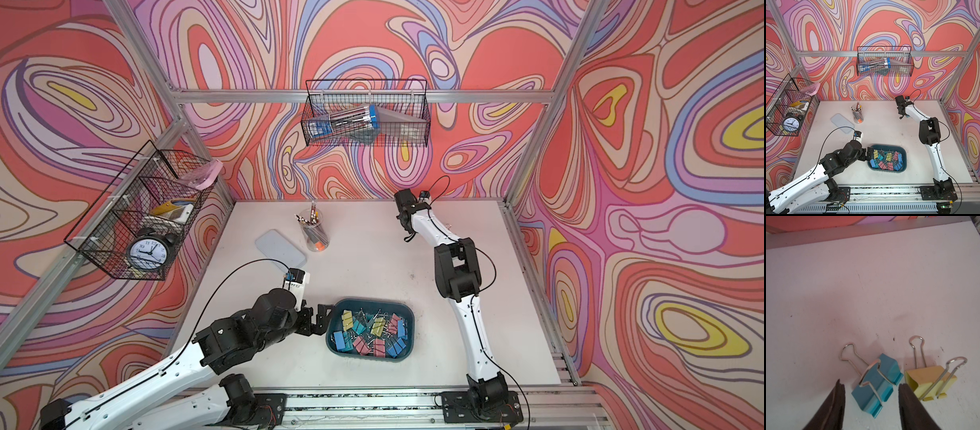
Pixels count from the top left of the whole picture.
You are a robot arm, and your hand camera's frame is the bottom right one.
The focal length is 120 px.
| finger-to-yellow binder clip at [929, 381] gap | 6.2cm |
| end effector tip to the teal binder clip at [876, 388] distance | 1.8cm |
